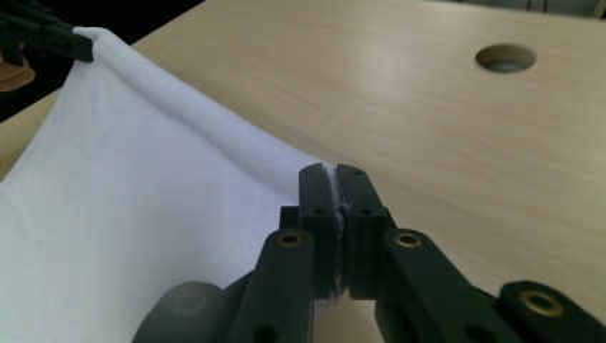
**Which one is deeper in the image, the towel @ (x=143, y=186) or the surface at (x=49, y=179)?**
the surface at (x=49, y=179)

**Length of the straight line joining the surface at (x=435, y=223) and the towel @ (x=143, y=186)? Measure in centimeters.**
21.9 centimetres

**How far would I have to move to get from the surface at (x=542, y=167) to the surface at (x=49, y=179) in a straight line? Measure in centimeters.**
40.7 centimetres

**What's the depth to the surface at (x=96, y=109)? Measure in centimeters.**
28.7 centimetres

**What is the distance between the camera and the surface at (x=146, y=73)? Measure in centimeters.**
25.8 centimetres

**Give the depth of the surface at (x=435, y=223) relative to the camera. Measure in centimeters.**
21.0 centimetres

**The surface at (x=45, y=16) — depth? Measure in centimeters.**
30.3 centimetres

